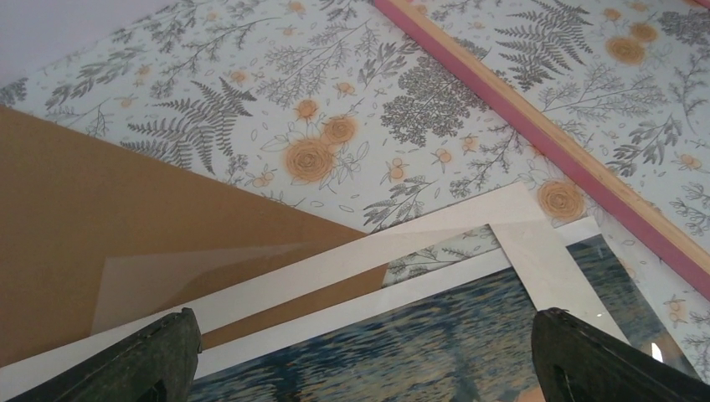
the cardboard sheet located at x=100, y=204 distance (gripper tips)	29.2 centimetres
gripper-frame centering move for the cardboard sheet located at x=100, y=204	21.4 centimetres left; 5.6 centimetres down
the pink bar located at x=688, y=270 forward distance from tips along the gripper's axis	16.2 centimetres
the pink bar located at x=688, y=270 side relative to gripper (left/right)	right
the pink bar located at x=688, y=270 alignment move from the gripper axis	25.5 centimetres right; 9.6 centimetres down
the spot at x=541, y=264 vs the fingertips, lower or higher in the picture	higher
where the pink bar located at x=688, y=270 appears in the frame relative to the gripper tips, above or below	above
